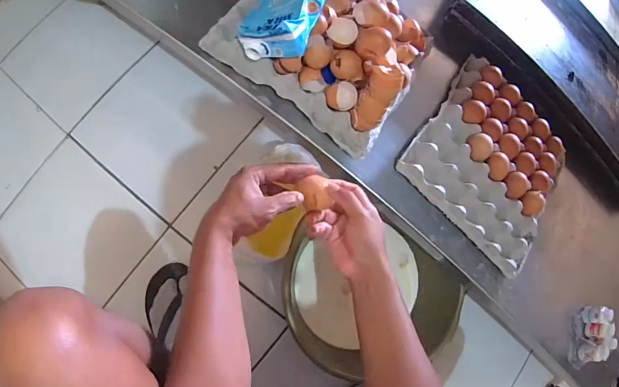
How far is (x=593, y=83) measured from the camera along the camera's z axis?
30.77 inches

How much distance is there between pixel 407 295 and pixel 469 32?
1.817 ft

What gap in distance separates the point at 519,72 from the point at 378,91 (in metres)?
0.40

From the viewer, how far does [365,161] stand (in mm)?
605

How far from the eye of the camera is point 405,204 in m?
0.62

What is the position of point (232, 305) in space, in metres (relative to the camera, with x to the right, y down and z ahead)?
(-0.084, 0.125, 0.413)

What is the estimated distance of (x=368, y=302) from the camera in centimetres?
46.1

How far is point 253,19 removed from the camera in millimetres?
550

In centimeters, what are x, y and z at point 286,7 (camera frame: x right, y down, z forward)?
(-2.7, -27.6, 53.1)

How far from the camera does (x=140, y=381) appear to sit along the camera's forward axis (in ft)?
1.02

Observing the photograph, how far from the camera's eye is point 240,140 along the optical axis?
2.553 feet

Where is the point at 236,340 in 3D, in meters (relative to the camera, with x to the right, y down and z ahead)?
(-0.076, 0.159, 0.394)

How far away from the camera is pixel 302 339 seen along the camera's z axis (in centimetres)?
60.3

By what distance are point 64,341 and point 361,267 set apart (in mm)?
344

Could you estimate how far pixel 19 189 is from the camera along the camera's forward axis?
0.66 m
